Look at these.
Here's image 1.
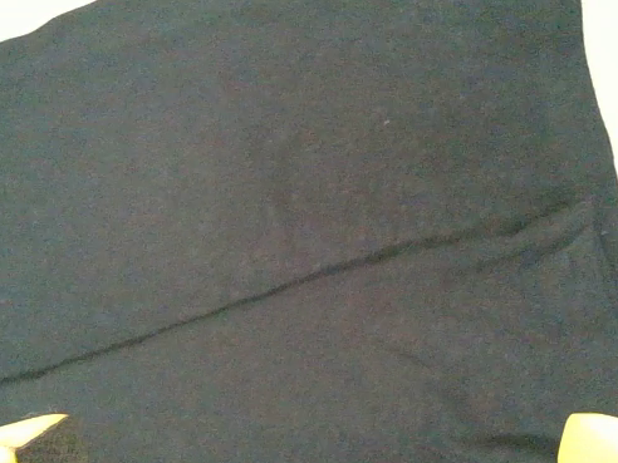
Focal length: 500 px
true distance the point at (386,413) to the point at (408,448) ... 1.7 centimeters.
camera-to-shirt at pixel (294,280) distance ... 23.1 centimeters.
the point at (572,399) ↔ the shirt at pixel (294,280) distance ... 12.6 centimeters.
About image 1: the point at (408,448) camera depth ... 20.1 centimeters.
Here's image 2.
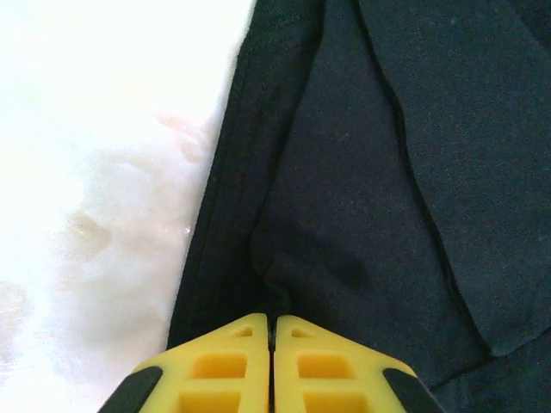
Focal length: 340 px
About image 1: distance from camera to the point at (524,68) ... 22.6 centimeters.
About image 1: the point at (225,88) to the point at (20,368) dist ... 18.4 centimeters.
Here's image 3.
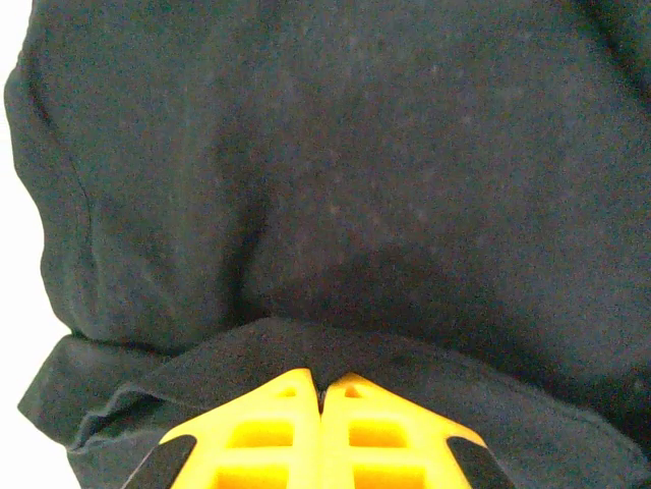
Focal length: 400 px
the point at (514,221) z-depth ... 11.4 centimeters.
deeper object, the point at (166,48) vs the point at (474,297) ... The point at (166,48).
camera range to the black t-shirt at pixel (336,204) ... 13.2 centimeters.
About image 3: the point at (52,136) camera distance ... 17.0 centimeters.
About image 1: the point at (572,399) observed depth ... 18.9 centimeters.
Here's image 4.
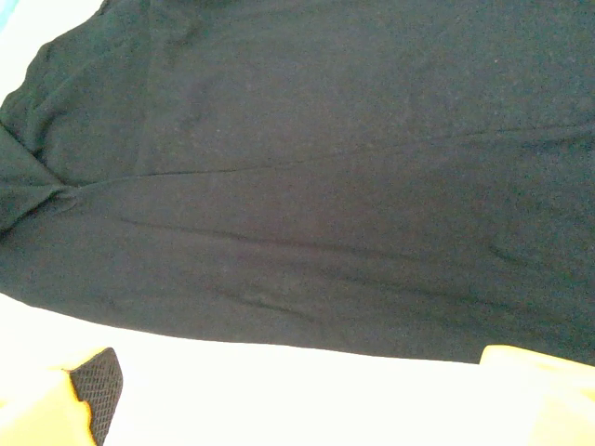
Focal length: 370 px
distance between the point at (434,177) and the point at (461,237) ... 4.6 centimeters.
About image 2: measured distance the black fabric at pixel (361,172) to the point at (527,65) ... 8.6 centimeters.
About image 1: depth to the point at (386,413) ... 20.6 centimeters.
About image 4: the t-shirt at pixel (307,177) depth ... 28.3 centimeters.
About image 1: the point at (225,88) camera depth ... 26.7 centimeters.
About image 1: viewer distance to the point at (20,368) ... 26.1 centimeters.
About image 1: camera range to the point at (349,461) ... 20.6 centimeters.
